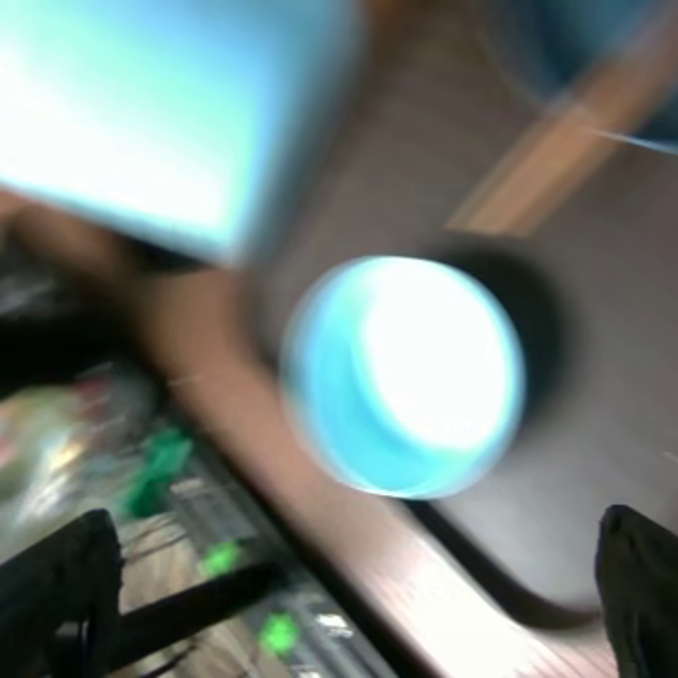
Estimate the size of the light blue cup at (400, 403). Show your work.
Real span ≈ 11.8 cm
Opposite edges: (392, 495), (415, 258)
Apparent span = √((415 - 392)² + (495 - 258)²) = 238 px
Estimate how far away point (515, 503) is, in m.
0.316
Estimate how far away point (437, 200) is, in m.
0.348
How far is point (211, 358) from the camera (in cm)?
45.0
